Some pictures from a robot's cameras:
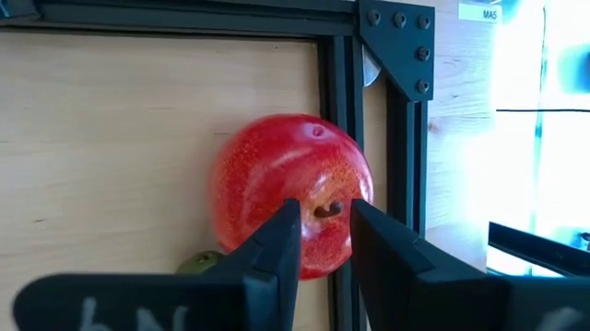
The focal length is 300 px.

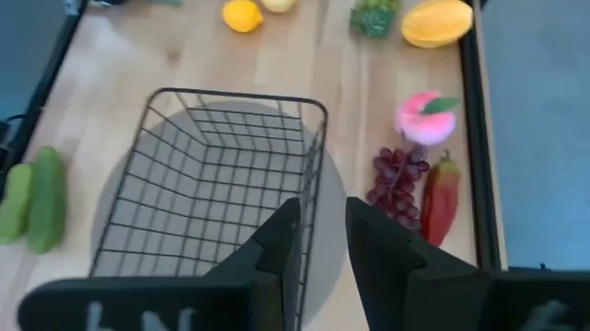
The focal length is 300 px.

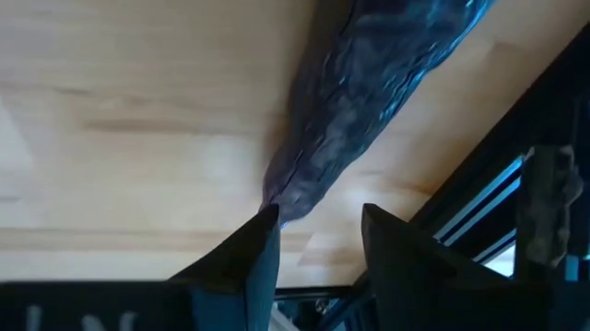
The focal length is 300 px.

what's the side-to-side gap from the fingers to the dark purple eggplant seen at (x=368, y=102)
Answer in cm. 1.5 cm right.
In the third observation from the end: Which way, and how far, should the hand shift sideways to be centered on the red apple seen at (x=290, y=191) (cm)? 1.2 cm left.
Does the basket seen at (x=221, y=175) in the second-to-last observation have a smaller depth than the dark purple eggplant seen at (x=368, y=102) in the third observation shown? No.
